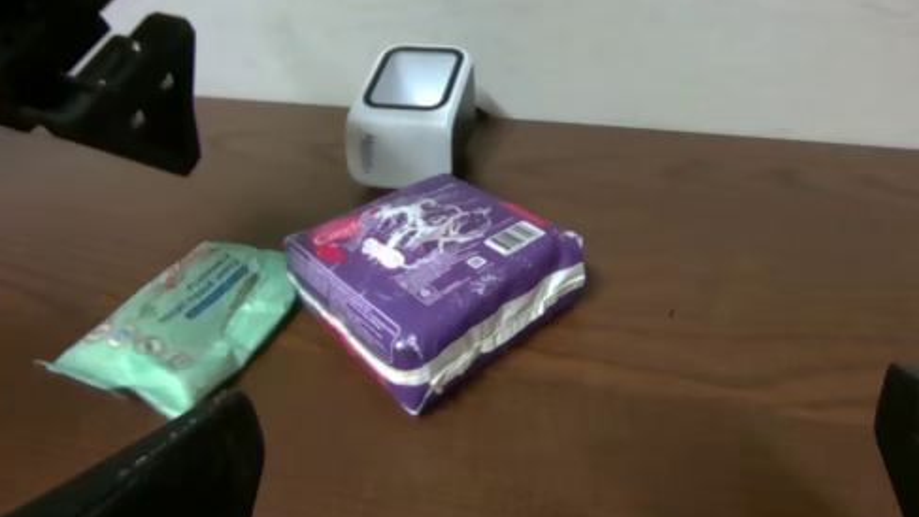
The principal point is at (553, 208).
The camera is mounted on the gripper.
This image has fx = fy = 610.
Operator: How far is the mint-green packet from the fingertips along the camera's axes (x right, y down, z forward)? Express x, y, z in cm as the signed offset from the fingertips to it.
Robot: (-18.8, 2.8, 21.8)
Operator: Vector, fingertips to the white barcode scanner, camera axes x right, y down, z forward, cm.
Robot: (-10.8, -10.0, 37.2)
Operator: What is the 3D position of the purple pack relative to the camera, given as x, y, z in cm with axes x right, y down, z forward?
Robot: (-5.8, 3.1, 30.9)
